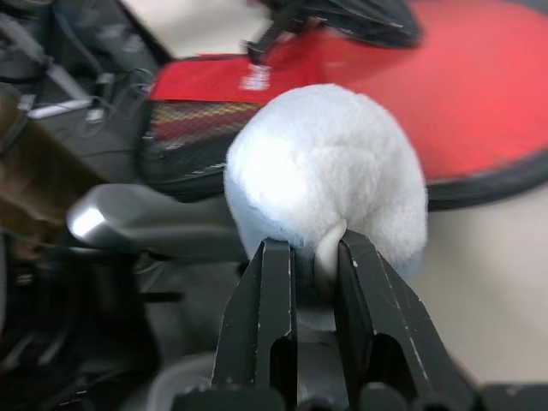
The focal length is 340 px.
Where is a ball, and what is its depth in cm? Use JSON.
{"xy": [324, 170], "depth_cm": 8.5}
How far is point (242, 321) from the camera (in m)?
0.064
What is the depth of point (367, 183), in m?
0.091
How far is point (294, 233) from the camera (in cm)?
8.2
